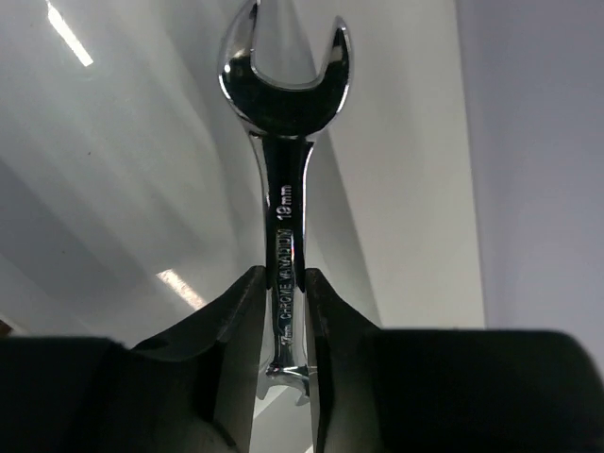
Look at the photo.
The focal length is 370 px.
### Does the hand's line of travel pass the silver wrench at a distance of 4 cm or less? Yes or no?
no

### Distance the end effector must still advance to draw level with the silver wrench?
0.9 cm

